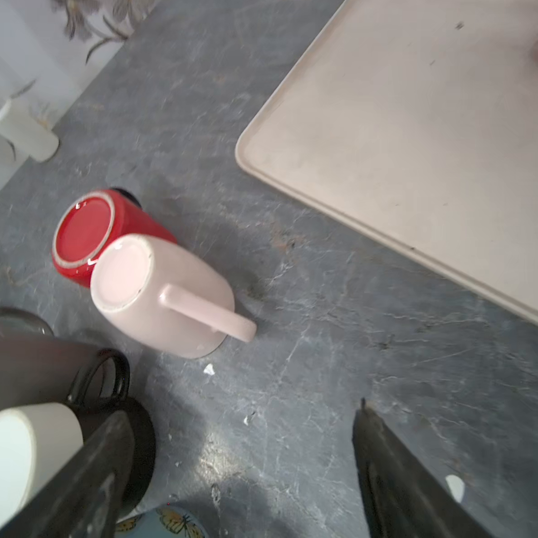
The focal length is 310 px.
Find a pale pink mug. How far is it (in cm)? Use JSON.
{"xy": [163, 296], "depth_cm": 20.0}
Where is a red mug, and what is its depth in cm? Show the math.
Position in the image: (102, 215)
Edges: (52, 258), (143, 212)
Size in pixels = √((143 − 52)² + (258 − 212)²) = 102 px
True size ≈ 8.7 cm
Depth = focal length × true size ÷ size in pixels = 310 × 8.7 ÷ 102 = 26.4 cm
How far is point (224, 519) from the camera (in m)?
0.22
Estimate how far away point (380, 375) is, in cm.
21.8
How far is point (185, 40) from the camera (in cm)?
48.7
